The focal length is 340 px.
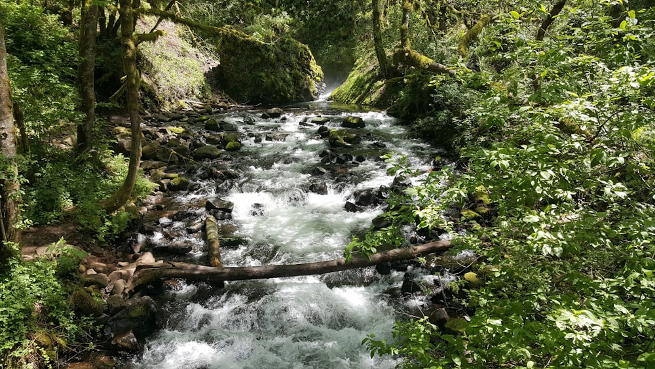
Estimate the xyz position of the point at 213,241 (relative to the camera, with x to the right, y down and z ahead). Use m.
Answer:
(-2.20, 1.10, 6.62)

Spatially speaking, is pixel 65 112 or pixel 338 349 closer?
pixel 338 349

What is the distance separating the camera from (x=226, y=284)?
232 inches

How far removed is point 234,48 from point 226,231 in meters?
20.5

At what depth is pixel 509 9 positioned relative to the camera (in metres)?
9.26

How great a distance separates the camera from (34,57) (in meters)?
6.30

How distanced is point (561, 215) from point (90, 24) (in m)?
8.44

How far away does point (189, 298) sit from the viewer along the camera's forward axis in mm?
5539

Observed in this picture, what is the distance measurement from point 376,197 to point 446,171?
5999 millimetres

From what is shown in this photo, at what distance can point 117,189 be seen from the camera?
7227 mm

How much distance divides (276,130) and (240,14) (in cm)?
1426

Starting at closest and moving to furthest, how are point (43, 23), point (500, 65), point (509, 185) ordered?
point (509, 185) → point (43, 23) → point (500, 65)

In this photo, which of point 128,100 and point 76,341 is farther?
point 128,100

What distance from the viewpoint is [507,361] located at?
2.68 meters

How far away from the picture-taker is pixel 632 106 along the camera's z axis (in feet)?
10.4

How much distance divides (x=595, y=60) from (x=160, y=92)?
710 inches

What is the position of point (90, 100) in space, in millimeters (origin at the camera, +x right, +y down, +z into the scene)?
(-4913, -1735, 7086)

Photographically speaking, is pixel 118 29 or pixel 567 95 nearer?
pixel 567 95

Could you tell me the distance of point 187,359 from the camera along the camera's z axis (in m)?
4.39

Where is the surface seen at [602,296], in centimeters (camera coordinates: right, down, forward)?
(187, 76, 232)

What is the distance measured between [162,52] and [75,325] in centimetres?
1749

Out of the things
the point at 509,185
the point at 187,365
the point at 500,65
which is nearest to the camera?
the point at 509,185

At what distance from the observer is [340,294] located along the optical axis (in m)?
5.69
